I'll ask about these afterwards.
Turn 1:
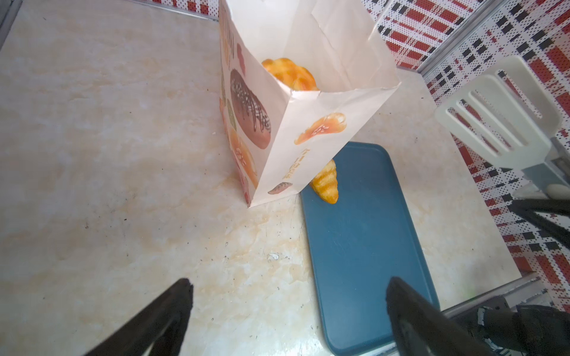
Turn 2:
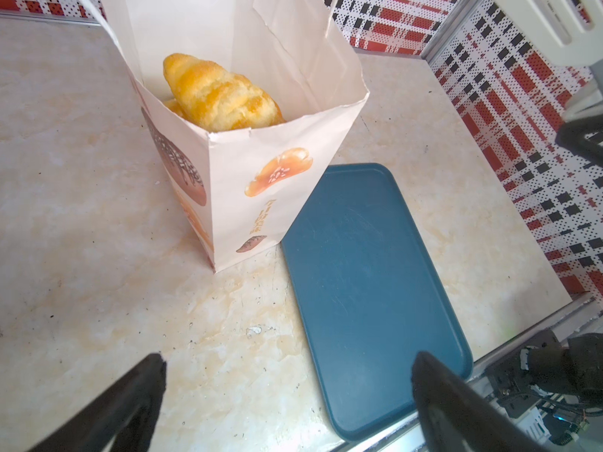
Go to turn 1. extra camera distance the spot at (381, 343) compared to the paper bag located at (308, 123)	16.9 centimetres
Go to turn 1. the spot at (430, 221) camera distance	50.4 centimetres
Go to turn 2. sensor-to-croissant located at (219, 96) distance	18.9 centimetres
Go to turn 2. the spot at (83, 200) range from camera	32.7 centimetres
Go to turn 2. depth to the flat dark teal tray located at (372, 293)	41.7 centimetres
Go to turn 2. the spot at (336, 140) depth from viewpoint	19.7 centimetres
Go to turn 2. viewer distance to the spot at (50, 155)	33.2 centimetres
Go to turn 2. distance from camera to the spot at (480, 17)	70.4 centimetres
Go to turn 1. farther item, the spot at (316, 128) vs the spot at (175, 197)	the spot at (175, 197)
